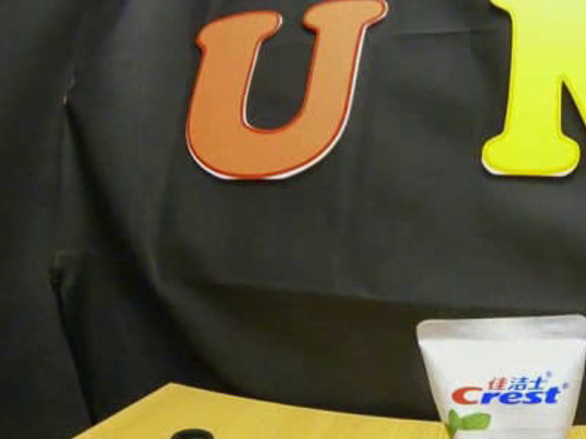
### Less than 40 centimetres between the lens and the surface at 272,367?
no

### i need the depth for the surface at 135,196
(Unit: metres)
The depth is 0.706 metres.

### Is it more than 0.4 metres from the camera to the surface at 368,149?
yes

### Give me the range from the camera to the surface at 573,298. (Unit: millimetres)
Its depth is about 439 millimetres.

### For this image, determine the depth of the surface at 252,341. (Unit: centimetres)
Depth: 61.5 centimetres.

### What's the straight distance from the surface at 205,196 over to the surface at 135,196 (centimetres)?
About 12.8 centimetres, straight-line.

